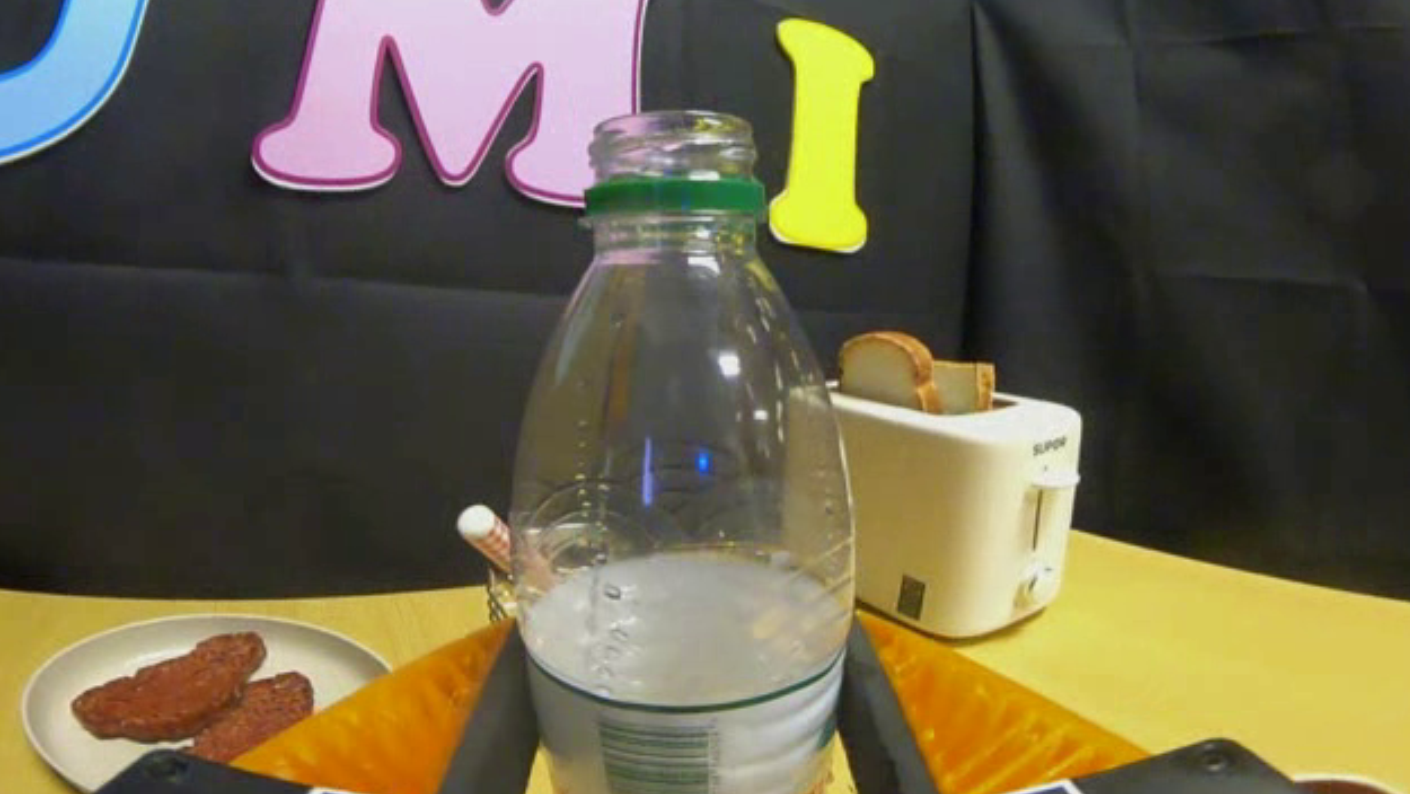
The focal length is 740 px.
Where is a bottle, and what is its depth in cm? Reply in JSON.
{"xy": [675, 592], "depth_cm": 10.2}
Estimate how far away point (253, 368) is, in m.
0.433
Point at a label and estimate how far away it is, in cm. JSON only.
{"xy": [686, 783], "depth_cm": 10.1}
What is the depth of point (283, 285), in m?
0.445
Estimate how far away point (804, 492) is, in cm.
11.0
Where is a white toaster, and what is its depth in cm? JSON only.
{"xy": [966, 479], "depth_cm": 39.3}
